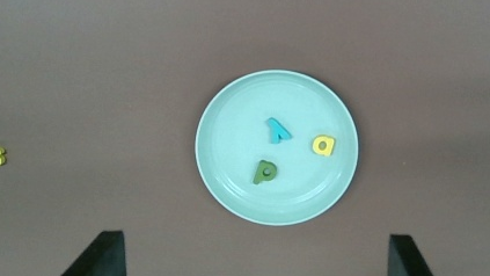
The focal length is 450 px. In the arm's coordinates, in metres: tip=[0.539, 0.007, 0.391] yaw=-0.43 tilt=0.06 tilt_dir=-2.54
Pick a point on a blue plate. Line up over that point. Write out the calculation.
Blue plate: at (239, 136)
Going straight down, the gripper lands at: (287, 78)
Offset right in the picture ≈ -0.062 m
Offset up in the picture ≈ -0.074 m
Picture right, in the arm's axes = (cos(yaw), sin(yaw)) = (cos(-0.43), sin(-0.43)) = (0.909, -0.417)
Picture up, in the arm's axes = (-sin(yaw), cos(yaw)) = (0.417, 0.909)
Move = offset right × picture right + offset up × picture up = -0.062 × (0.909, -0.417) + (-0.074) × (0.417, 0.909) = (-0.087, -0.041) m
Target = tip + move = (0.539, 0.007) + (-0.087, -0.041) = (0.452, -0.034) m
Length of the move = √((-0.087)² + (-0.041)²) = 0.096 m
Lined up before the move (within 0.02 m)? 0.096 ≥ 0.02, so no
